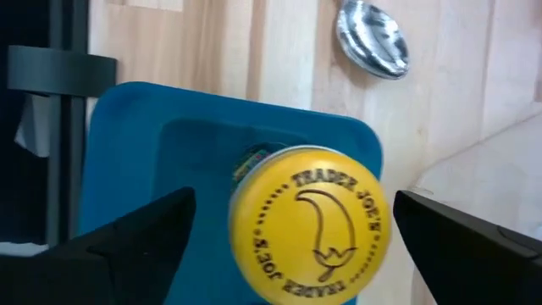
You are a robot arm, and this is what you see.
**Question:** Work out whether the yellow printed lid at (309, 224) or the blue square tray at (145, 144) is the more distant one.
**Answer:** the blue square tray

**Question:** Depth reading at the surface at (203, 201)?
**Answer:** 183 mm

**Question:** Based on this photo, what's the distance between the surface at (203, 201) and the blue square tray at (145, 144)?
**Answer:** 52 mm

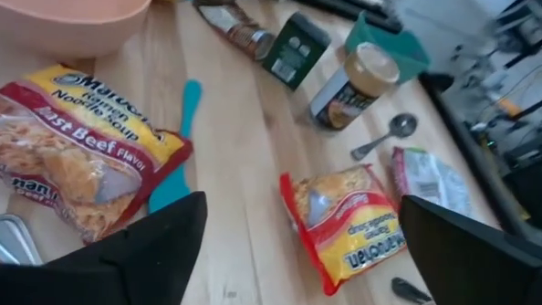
**Question:** Work out whether the red-and-yellow ramen pack at (77, 154) or the jar at (356, 86) is the more distant one.
**Answer:** the jar

**Question:** Depth reading at the surface at (230, 76)?
**Answer:** 373 mm

**Question:** Based on this photo, what's the distance between the blue spatula at (171, 189) and the jar at (356, 86)?
**Answer:** 218 mm

